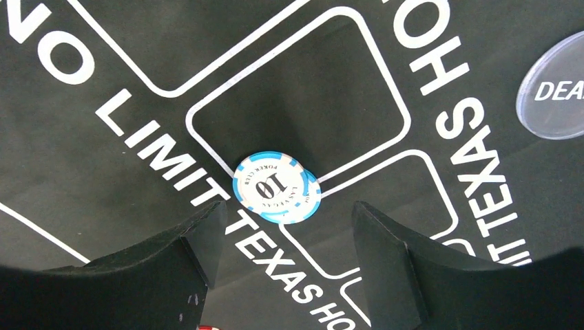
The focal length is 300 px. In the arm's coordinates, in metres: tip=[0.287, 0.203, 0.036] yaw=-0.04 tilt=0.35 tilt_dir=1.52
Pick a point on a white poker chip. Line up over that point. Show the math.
White poker chip: pixel (270, 179)
Where the gripper would land: (288, 190)
Gap right in the picture ≈ -0.009 m
Gap up in the picture ≈ 0.007 m
Picture right, in the arm's axes = (cos(yaw), sin(yaw)) = (cos(-0.04), sin(-0.04)) = (0.999, -0.040)
Picture up, in the arm's axes = (-sin(yaw), cos(yaw)) = (0.040, 0.999)
Move = gap right × picture right + gap up × picture up = -0.009 × (0.999, -0.040) + 0.007 × (0.040, 0.999) = (-0.009, 0.007) m
Goal = tip + move = (0.287, 0.203) + (-0.009, 0.007) = (0.278, 0.210) m
Length of the move = √((-0.009)² + 0.007²) = 0.011 m
Lined up before the move (within 0.02 m)? 0.011 < 0.02, so yes
